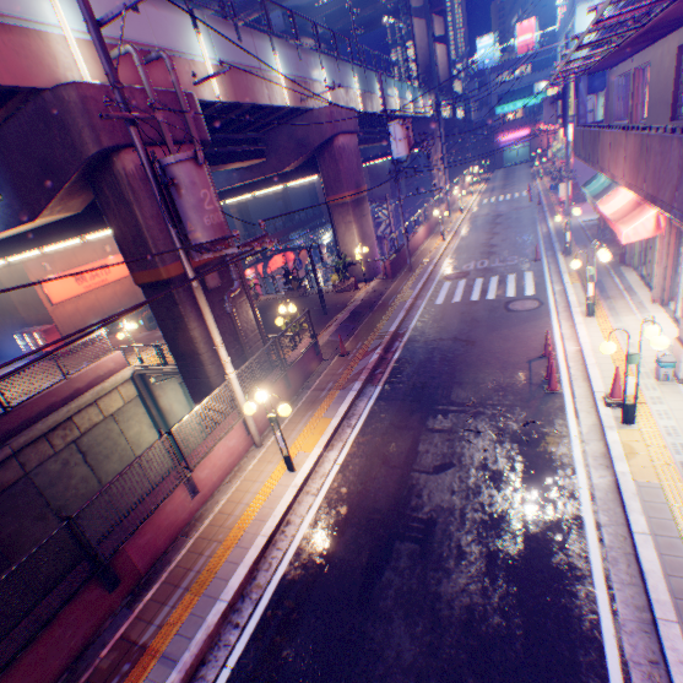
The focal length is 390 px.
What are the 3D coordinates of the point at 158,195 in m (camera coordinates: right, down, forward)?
(-3.74, -2.96, 8.01)

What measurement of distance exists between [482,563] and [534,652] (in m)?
1.41

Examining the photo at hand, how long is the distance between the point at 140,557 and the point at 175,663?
224 centimetres

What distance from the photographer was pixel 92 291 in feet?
83.8

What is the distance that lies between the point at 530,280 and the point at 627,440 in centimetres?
1166

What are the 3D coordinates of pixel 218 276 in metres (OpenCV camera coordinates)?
(-3.74, -1.96, 11.88)

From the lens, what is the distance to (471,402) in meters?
10.8

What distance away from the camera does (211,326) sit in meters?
9.27

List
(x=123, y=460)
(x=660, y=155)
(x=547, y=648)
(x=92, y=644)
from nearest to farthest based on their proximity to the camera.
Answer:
(x=547, y=648) < (x=92, y=644) < (x=660, y=155) < (x=123, y=460)

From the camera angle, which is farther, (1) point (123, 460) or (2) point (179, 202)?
(1) point (123, 460)

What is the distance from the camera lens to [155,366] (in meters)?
18.4

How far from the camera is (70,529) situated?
20.2 ft

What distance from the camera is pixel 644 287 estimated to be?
1436 cm

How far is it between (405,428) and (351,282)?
13.2 metres

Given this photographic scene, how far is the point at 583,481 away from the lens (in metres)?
7.63

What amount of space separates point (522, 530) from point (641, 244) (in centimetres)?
1305

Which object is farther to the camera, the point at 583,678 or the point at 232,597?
the point at 232,597

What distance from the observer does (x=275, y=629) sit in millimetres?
6241

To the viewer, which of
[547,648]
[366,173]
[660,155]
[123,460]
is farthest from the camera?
[366,173]

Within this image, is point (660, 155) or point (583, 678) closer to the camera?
point (583, 678)

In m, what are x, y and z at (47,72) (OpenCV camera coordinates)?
(-6.45, -5.86, 8.63)

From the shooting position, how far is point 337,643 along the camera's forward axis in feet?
19.2

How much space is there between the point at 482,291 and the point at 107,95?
15480 mm
